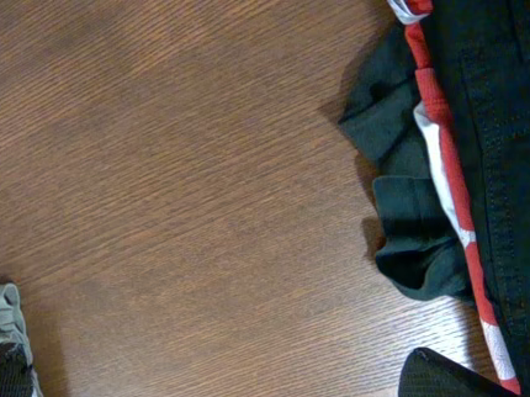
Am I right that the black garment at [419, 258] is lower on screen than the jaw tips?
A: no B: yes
A
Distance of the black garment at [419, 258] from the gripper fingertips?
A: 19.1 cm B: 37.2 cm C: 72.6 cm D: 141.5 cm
A
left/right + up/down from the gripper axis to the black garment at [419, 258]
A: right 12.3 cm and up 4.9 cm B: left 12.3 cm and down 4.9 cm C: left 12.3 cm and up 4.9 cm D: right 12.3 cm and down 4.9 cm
D
